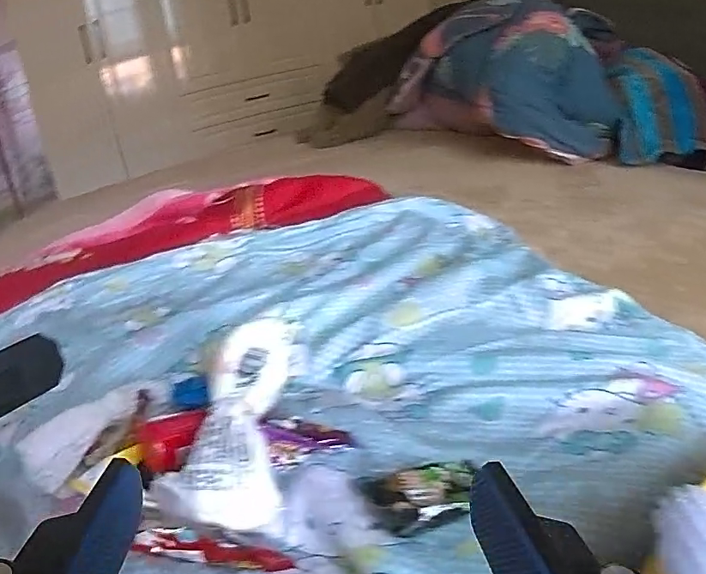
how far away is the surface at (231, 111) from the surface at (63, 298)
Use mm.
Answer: The surface at (231, 111) lies at a distance from the surface at (63, 298) of about 2374 mm.
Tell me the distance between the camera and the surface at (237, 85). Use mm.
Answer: From the viewpoint of this photo, the surface at (237, 85) is 2737 mm away.
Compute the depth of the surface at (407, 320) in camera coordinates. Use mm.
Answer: The depth at the surface at (407, 320) is 474 mm.
